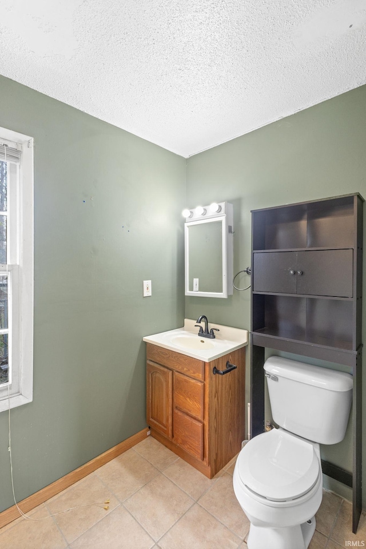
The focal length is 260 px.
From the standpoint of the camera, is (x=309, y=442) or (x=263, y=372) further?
(x=263, y=372)

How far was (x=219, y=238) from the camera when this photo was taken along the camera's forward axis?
6.70 feet

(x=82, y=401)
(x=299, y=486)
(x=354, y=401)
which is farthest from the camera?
(x=82, y=401)

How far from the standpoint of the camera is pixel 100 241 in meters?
1.79

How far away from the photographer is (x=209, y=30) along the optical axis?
3.69 feet

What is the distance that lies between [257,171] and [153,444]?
2225 millimetres

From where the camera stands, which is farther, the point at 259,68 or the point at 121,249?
the point at 121,249

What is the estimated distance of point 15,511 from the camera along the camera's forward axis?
1.41 m

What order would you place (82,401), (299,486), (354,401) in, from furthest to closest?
1. (82,401)
2. (354,401)
3. (299,486)

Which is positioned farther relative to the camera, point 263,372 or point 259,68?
point 263,372

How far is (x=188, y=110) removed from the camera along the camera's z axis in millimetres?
1711

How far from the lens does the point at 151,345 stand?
2.04 m

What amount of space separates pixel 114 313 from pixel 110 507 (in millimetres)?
1123

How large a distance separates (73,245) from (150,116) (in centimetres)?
102

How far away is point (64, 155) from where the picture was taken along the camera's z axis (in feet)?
5.30

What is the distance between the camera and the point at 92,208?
1.75m

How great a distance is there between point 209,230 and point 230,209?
230 millimetres

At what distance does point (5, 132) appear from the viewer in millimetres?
1381

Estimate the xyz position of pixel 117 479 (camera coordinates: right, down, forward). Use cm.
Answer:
(-42, 132, 168)

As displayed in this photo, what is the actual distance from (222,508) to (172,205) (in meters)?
2.13

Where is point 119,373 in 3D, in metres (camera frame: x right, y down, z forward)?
(-0.47, 0.73, 1.91)

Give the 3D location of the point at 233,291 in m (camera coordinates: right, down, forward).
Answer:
(0.40, 0.14, 2.05)

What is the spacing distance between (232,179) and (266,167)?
28 cm
